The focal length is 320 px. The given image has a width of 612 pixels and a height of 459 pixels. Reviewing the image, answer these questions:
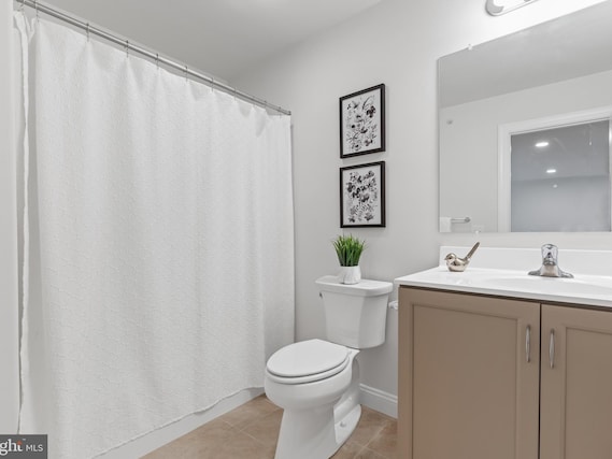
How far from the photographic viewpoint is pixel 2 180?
603mm

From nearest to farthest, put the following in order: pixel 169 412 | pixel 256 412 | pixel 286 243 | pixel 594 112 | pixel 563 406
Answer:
pixel 563 406, pixel 594 112, pixel 169 412, pixel 256 412, pixel 286 243

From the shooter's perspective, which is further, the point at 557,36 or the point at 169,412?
the point at 169,412

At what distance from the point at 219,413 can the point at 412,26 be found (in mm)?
2448

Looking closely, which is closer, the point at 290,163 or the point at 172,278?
the point at 172,278

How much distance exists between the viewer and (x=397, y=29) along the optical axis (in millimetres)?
1810

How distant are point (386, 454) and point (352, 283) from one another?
2.73ft

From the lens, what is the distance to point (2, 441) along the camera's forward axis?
0.64 m

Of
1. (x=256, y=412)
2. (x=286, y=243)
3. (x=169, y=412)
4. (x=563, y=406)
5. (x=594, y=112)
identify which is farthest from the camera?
(x=286, y=243)

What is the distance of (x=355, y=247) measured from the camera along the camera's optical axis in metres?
1.86

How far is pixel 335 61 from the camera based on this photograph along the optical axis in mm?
2094

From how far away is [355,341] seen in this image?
5.75ft

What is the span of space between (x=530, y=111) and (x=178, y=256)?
6.02 ft

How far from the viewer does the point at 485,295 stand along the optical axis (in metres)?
1.06

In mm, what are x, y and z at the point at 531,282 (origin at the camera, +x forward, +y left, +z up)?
(1261, -902, -211)

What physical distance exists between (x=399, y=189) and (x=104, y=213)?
1.47 m

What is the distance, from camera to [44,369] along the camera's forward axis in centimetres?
130

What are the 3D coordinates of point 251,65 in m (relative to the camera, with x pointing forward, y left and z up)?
(2.60, 0.43, 1.31)

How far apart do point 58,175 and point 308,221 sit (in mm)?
1393

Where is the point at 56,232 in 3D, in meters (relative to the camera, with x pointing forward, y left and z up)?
(1.30, 0.98, -0.01)

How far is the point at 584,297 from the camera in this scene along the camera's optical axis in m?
0.90

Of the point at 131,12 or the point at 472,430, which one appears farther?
the point at 131,12

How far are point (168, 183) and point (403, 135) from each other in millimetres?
1291
